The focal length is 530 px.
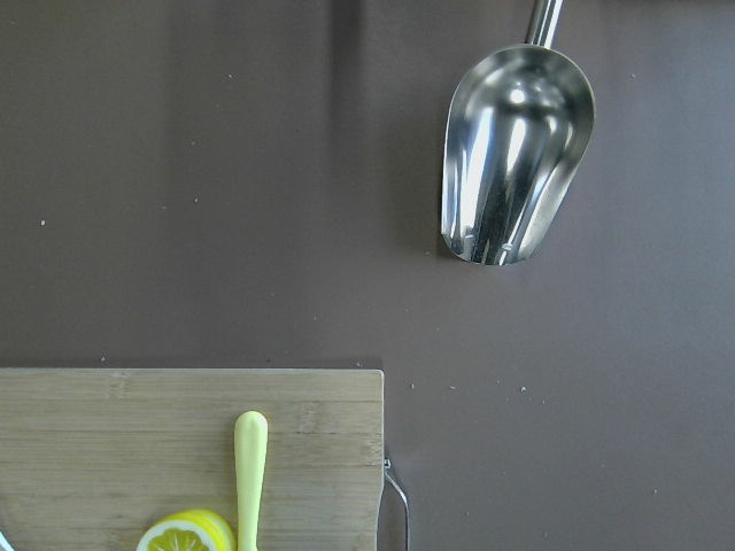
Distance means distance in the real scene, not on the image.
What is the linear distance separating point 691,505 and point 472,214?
268 mm

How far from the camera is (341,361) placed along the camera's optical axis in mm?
389

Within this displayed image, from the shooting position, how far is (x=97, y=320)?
0.39m

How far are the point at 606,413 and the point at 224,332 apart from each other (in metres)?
0.29

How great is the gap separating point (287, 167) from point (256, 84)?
0.07 metres

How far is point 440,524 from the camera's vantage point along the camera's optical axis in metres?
0.39

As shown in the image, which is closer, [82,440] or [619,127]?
[82,440]

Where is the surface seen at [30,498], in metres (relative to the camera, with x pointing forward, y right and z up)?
(0.368, -0.236, -0.157)

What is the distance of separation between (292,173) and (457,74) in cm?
14.5

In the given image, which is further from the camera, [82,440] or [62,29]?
[62,29]

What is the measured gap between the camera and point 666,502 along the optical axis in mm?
387

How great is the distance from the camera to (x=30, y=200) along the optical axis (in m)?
0.39

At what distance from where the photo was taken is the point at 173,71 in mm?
396

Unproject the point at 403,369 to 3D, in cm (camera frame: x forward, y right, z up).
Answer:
(38.9, 2.5, -7.0)

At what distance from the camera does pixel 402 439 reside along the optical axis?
1.271 feet

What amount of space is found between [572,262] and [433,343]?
119mm

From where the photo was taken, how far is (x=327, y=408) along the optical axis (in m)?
0.37

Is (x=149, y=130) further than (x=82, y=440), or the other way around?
(x=149, y=130)

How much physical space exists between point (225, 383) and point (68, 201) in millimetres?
180

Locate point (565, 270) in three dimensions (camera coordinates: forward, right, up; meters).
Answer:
(0.393, 0.145, 0.003)

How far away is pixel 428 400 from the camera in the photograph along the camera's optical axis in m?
0.39
